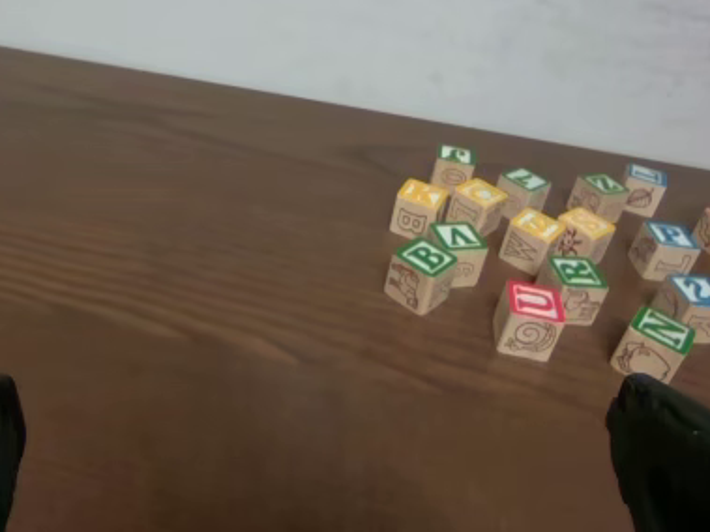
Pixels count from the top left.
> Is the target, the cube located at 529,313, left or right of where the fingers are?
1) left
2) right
2)
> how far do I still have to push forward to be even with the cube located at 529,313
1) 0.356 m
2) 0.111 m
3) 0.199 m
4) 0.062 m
3)
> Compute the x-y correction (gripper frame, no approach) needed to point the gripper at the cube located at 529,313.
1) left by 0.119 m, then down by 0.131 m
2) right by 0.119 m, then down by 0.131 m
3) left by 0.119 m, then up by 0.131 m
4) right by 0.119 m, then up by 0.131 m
2)
